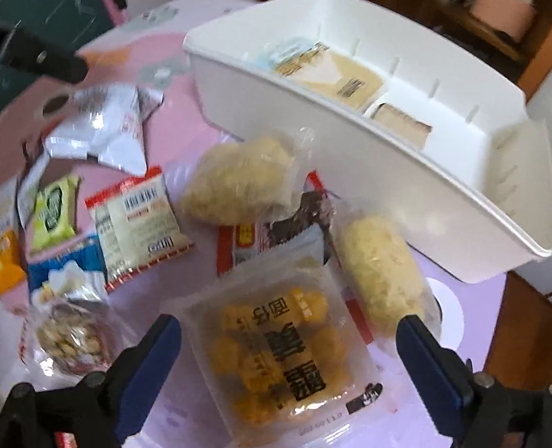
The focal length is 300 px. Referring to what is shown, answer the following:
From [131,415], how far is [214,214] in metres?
0.14

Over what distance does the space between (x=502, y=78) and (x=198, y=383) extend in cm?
42.5

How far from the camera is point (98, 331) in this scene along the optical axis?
148mm

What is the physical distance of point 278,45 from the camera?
30.1 cm

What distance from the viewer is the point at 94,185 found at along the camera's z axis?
22.4 centimetres

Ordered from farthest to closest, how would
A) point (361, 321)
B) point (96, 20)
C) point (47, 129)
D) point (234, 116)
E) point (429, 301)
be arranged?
1. point (96, 20)
2. point (47, 129)
3. point (234, 116)
4. point (361, 321)
5. point (429, 301)

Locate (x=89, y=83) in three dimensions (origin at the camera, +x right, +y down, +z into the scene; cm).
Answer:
(-24.7, -18.7, 30.0)

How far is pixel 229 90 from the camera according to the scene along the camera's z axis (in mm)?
203

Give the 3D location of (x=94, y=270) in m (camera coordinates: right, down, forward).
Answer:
(-0.123, 0.030, 0.171)

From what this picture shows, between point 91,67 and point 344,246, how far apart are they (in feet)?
1.37

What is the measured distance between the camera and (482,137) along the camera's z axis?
302mm

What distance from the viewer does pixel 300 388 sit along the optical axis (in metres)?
0.12

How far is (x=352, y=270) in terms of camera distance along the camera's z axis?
16.6 centimetres

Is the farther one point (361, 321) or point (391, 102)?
point (391, 102)

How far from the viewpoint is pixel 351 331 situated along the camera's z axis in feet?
0.50

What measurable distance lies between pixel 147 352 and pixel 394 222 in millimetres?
183

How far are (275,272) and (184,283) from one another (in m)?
0.07

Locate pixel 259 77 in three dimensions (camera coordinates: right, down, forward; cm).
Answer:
(-1.1, -9.5, 17.4)

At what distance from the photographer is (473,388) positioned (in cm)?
5.8

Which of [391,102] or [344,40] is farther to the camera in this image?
[344,40]

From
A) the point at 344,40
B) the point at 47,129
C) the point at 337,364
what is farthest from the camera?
the point at 344,40

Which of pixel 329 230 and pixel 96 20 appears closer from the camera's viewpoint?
pixel 329 230

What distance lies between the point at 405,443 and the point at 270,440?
0.10 m
